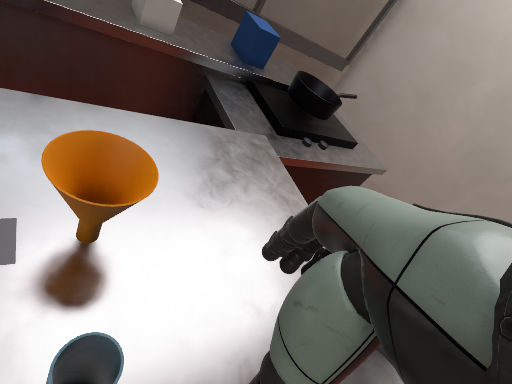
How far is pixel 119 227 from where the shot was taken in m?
0.436

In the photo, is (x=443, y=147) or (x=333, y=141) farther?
(x=443, y=147)

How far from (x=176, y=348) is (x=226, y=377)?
7.6 cm

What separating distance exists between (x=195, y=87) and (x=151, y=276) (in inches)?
40.27

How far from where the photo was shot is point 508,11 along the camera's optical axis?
6.365 feet

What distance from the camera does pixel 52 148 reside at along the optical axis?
0.306 metres

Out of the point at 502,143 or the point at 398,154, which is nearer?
the point at 502,143

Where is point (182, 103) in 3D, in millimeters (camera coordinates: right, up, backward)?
(-328, 395, -1288)

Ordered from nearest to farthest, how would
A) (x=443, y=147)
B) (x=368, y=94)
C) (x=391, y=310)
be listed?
(x=391, y=310), (x=443, y=147), (x=368, y=94)

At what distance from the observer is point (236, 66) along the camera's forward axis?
122.4 cm

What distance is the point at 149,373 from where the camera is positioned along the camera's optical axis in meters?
0.335

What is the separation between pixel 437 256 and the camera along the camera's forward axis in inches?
2.42

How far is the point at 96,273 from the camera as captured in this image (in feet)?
1.238

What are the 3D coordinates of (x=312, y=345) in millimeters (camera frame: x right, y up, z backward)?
(17, -45, -85)

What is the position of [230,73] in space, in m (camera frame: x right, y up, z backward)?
(-0.109, 0.505, -1.232)

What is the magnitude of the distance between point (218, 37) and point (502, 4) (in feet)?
6.647

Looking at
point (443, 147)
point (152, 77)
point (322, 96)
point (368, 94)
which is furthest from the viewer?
point (368, 94)

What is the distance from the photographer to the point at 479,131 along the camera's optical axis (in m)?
2.054

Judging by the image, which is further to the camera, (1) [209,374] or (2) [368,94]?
(2) [368,94]

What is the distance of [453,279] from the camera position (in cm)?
5.6

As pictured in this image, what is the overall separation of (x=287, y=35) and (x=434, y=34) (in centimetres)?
120.7

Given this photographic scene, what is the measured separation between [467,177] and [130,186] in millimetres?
2432

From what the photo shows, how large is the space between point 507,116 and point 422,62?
2.506ft
